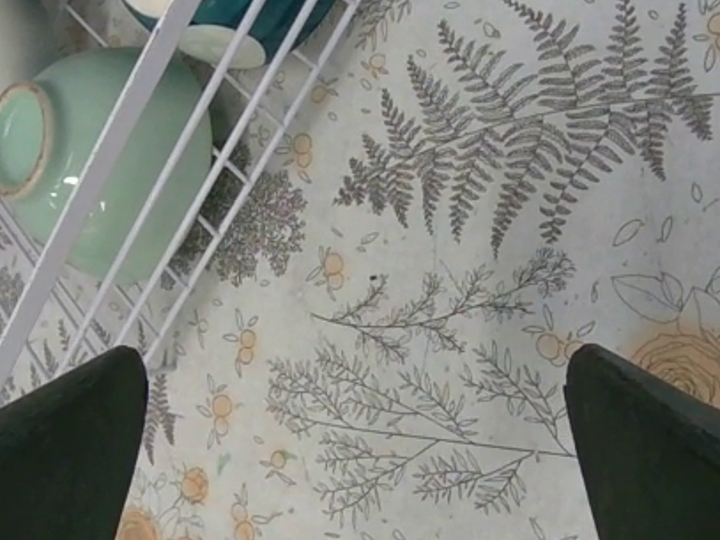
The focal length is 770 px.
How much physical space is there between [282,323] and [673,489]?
0.268 meters

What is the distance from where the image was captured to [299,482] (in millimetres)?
344

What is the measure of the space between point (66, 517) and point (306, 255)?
0.246 metres

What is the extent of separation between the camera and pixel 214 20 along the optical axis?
11.81 inches

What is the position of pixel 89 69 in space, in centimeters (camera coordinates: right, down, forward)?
(-12.0, -8.9, 33.9)

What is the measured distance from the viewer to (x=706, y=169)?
0.836 feet

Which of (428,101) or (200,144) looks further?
(200,144)

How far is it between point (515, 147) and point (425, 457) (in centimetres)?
12.8

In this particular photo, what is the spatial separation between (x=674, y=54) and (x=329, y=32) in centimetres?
15.5

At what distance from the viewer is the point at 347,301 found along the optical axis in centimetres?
33.6

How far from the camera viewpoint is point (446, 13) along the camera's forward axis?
317 millimetres

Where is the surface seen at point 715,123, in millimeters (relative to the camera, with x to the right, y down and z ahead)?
(119, -49, 254)

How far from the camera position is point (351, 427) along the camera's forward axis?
33.0 centimetres

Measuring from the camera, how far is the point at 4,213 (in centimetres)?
49.9

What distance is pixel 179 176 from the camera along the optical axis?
342mm

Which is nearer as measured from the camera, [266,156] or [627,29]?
[627,29]

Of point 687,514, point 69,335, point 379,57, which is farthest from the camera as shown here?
point 69,335

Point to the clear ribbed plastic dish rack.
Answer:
[115, 137]
